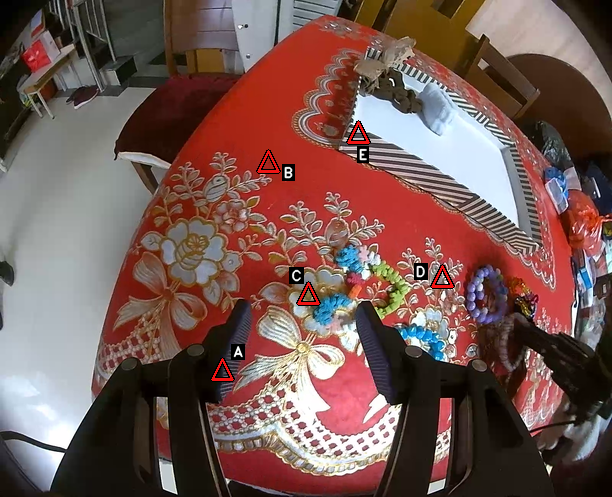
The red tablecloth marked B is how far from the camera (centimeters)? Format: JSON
{"answer_cm": 19.2}
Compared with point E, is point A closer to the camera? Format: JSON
{"answer": true}
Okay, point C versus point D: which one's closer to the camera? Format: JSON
{"answer": "point C"}
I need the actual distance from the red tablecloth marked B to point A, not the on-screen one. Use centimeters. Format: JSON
{"answer_cm": 16.9}
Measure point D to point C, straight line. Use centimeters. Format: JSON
{"answer_cm": 13.3}
